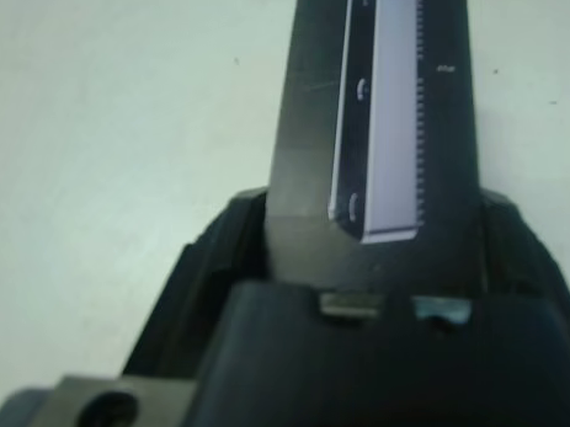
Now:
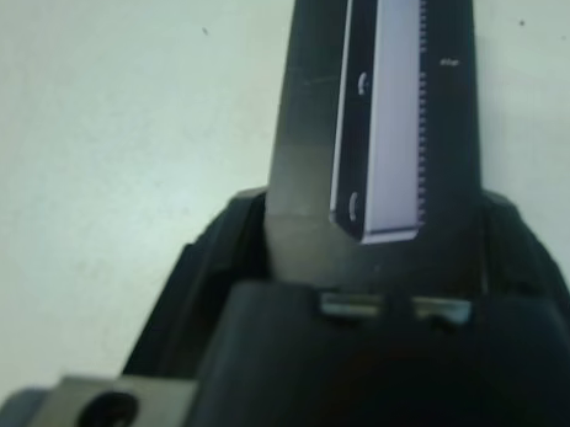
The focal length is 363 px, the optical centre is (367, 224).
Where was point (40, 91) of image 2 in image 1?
[97, 96]
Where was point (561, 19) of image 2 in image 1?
[529, 70]
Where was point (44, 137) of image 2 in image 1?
[98, 131]
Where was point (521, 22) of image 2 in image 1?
[495, 71]
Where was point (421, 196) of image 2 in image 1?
moved
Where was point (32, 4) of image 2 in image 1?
[96, 28]
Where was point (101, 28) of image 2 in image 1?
[153, 52]
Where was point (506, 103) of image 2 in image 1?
[479, 132]
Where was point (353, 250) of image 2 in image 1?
moved
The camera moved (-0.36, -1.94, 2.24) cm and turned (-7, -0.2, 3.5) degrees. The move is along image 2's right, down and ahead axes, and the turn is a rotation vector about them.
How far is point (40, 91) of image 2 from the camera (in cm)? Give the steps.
Match in image 1: (97, 96)
Lens distortion: too large to triangulate
Depth by eye ≈ 12.6 cm
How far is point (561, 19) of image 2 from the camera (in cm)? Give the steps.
Match in image 1: (529, 70)
Lens distortion: small
With the camera's turn undone = (529, 70) rotated by (7, 0.2, -3.5) degrees = (529, 4)
Parallax in x = 529 - 561 = -32 px
Pixels from centre = 529 - 367 = 162 px
Depth = (focal length * move right - pixels from centre * move ahead) / parallax = (363 * (-0.36) - 162 * 2.24) / (-32) = (-130.68 - 362.88) / (-32) = -493.56 / (-32) = 15.4 cm
